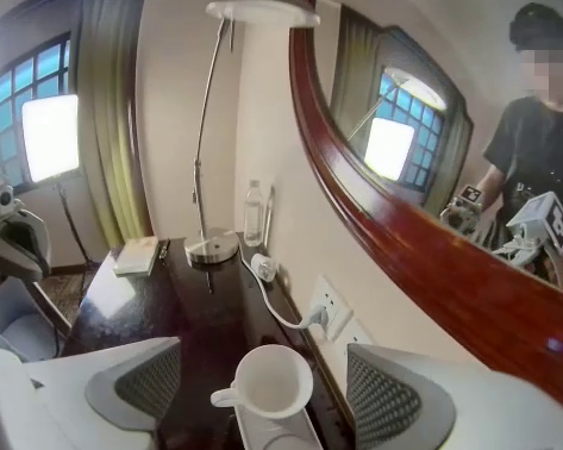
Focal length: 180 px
depth of the cup at (x=274, y=383): 0.16 m.
the spot at (x=186, y=222) or the spot at (x=114, y=293) farther away: The spot at (x=186, y=222).
more remote of the spot at (x=113, y=243) and the spot at (x=260, y=177): The spot at (x=113, y=243).
Euclidean distance the cup at (x=274, y=383) to the spot at (x=113, y=243): 1.52 m.
farther from lens, the spot at (x=270, y=395) or the spot at (x=276, y=99): The spot at (x=276, y=99).
the spot at (x=423, y=269) depth: 0.14 m.
